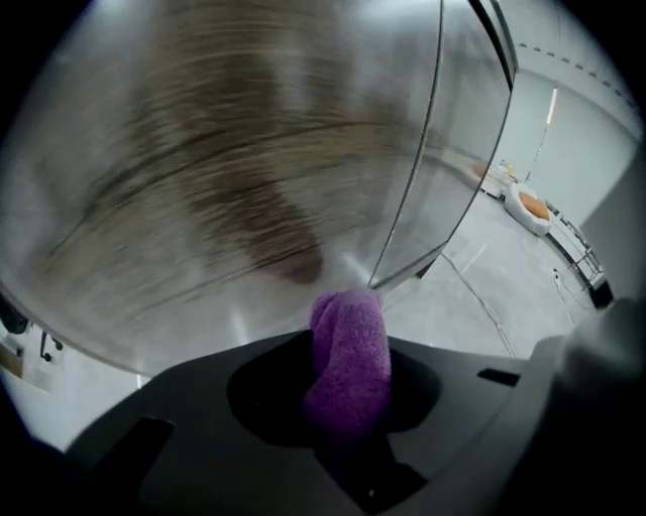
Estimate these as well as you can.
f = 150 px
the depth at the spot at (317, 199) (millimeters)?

Depth: 91 mm.

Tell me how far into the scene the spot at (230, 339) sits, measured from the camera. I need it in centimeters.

I'd say 14.0 cm.

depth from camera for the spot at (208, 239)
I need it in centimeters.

6.9 cm or so.

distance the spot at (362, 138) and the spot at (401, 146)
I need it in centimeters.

roughly 4.1 cm

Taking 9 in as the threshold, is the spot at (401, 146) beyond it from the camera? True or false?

false

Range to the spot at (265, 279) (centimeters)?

That's 11.3 cm.

